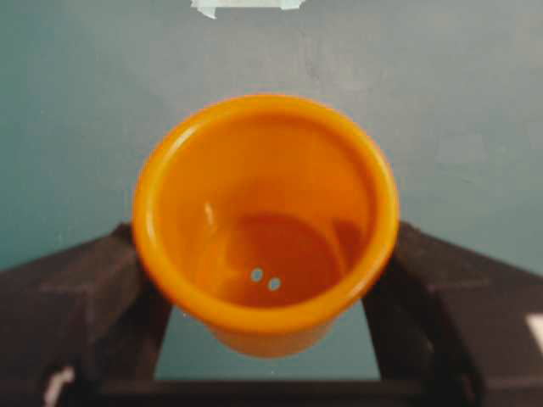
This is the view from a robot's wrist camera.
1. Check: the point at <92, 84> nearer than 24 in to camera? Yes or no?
Yes
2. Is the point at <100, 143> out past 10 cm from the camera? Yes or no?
Yes
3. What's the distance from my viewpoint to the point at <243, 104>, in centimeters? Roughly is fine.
12 cm
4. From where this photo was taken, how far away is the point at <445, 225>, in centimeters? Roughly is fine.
25 cm
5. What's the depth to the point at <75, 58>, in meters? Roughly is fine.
0.32 m
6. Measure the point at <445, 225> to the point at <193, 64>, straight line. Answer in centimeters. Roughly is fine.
17 cm
